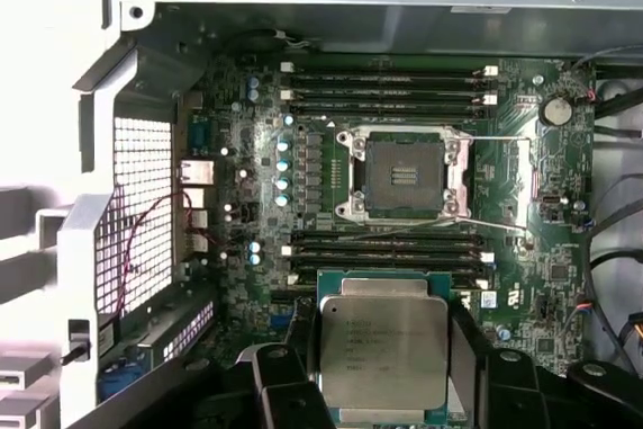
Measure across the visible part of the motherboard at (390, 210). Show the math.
Physical span ≈ 28.9 cm
Opposite edges: (206, 204), (589, 217)
Apparent span = √((589 - 206)² + (217 - 204)²) = 383 px
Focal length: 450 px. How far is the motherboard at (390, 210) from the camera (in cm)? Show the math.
Distance = focal length · physical span / apparent span = 450 · 28.9 / 383 = 34.0 cm
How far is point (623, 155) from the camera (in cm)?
35.2
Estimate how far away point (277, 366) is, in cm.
10.2
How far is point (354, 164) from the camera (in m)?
0.339
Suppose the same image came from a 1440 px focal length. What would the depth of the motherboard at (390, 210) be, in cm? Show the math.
Distance = focal length · physical span / apparent span = 1440 · 28.9 / 383 = 108.7 cm
